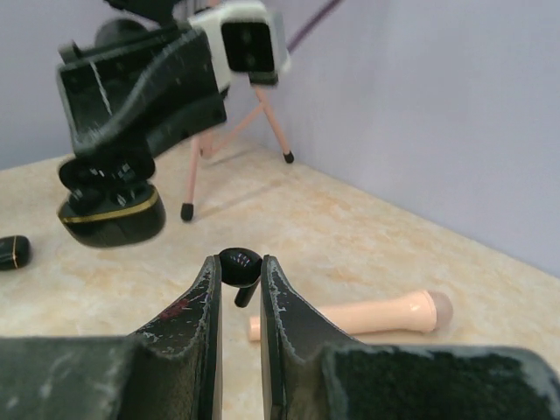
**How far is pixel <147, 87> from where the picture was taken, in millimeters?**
225 millimeters.

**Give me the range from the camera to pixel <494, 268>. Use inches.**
23.2 inches.

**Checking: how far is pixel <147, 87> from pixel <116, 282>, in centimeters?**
30.0 centimeters.

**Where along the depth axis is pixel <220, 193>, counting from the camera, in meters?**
0.665 meters.

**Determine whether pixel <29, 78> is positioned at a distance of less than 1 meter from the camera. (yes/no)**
Yes.

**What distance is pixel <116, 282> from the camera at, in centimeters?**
44.8 centimeters.

